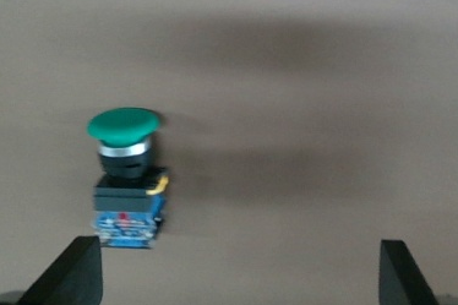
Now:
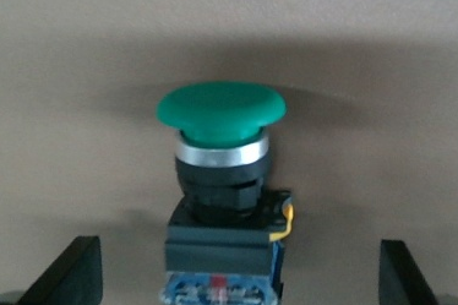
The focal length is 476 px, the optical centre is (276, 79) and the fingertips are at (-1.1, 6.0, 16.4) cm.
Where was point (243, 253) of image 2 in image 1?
[135, 201]
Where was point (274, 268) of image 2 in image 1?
[154, 209]
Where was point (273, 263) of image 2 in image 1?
[155, 206]
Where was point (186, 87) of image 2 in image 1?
[105, 113]
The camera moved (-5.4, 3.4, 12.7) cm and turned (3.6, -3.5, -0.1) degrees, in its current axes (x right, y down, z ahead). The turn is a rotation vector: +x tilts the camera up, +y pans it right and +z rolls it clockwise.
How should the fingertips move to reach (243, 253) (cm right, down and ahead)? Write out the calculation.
Same point in image 1: (135, 201)
Lens distortion: small
Corrected for the turn = (135, 201) rotated by (-3.6, 3.5, 0.1) degrees = (164, 231)
Parallax in x = 164 − 243 = -79 px
Pixels from centre = 164 − 276 = -112 px
Depth = (focal length × move right − pixels from centre × move ahead) / parallax = (476 × (-5.4) − (-112) × 12.7) / (-79) = (-2570.4 − (-1422.4)) / (-79) = -1148 / (-79) = 14.5 cm
Right of the camera = (x − centre x) × depth / focal length = (243 − 276) × 14.5 / 476 = -1.0 cm
Down from the camera = (y − centre y) × depth / focal length = (253 − 79) × 14.5 / 476 = 5.3 cm
From the fingertips = (right, down, depth) − fingertips = (-1.0, 5.3, 14.5) − (-1.1, 6.0, 16.4) = (0.1, -0.7, -1.9) cm
Between the fingers? yes
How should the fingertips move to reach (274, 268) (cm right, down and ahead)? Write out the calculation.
Same point in image 1: (154, 209)
Lens distortion: small
Corrected for the turn = (154, 209) rotated by (-3.6, 3.5, 0.1) degrees = (182, 240)
Parallax in x = 182 − 274 = -92 px
Pixels from centre = 182 − 276 = -94 px
Depth = (focal length × move right − pixels from centre × move ahead) / parallax = (476 × (-5.4) − (-94) × 12.7) / (-92) = (-2570.4 − (-1193.8)) / (-92) = -1376.6 / (-92) = 15.0 cm
Right of the camera = (x − centre x) × depth / focal length = (274 − 276) × 15.0 / 476 = -0.1 cm
Down from the camera = (y − centre y) × depth / focal length = (268 − 79) × 15.0 / 476 = 6.0 cm
From the fingertips = (right, down, depth) − fingertips = (-0.1, 6.0, 15.0) − (-1.1, 6.0, 16.4) = (1.0, 0.0, -1.4) cm
Between the fingers? yes
